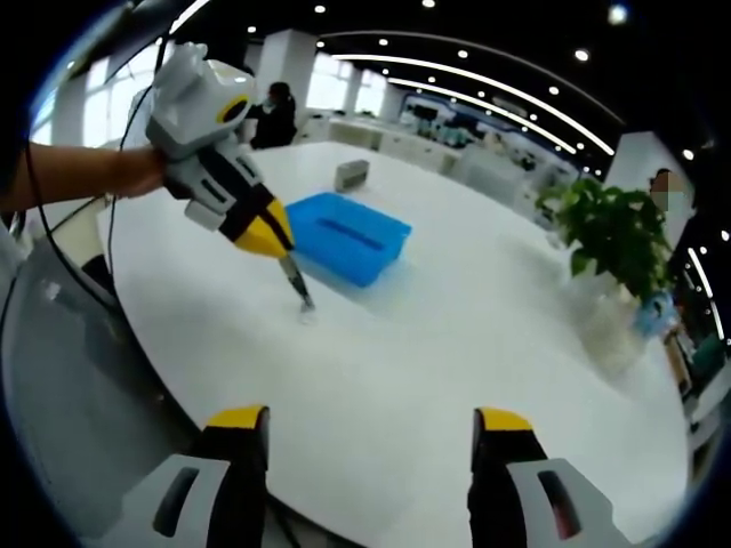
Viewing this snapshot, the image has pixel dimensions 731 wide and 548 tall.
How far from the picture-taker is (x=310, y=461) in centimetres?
15.1

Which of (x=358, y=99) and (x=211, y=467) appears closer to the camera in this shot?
(x=211, y=467)

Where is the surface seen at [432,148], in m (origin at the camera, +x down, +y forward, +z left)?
(-1.520, 2.218, -0.686)

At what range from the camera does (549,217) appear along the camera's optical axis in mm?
2733

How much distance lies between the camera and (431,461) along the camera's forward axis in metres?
0.166

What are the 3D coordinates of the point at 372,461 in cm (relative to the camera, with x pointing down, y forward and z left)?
(14.0, 16.1, -0.4)

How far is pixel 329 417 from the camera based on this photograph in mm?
184

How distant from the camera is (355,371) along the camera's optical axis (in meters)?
0.223

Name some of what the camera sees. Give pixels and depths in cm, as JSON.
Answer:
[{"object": "tweezers", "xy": [296, 284], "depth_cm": 23.8}, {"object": "container", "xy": [344, 265], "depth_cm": 30.9}]

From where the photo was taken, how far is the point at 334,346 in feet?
0.784

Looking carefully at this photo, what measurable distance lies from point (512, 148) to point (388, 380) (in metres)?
5.545

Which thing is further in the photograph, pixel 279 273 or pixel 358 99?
pixel 358 99

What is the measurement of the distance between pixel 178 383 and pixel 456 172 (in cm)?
172.7

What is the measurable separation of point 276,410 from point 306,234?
8.95 inches

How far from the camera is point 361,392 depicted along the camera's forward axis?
0.683ft

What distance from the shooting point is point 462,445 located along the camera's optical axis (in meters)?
0.180

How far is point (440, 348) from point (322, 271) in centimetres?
18.1

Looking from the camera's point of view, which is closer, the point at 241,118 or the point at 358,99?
the point at 241,118
